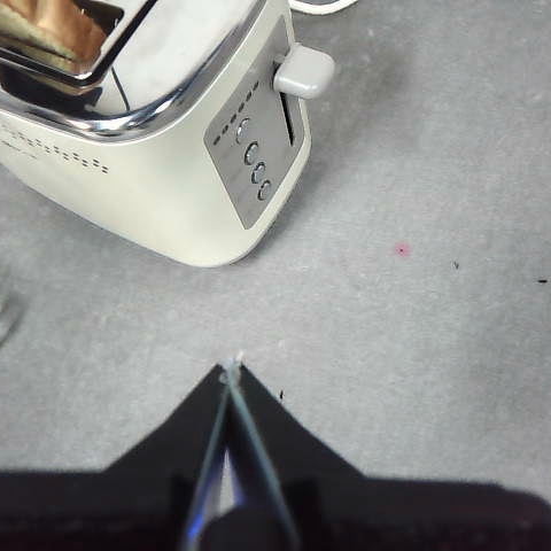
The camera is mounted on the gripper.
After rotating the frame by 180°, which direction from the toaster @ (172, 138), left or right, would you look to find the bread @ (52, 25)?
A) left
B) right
B
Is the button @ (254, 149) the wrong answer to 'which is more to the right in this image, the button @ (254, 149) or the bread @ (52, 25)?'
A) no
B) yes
A
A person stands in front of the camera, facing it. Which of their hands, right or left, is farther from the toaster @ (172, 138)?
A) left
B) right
A
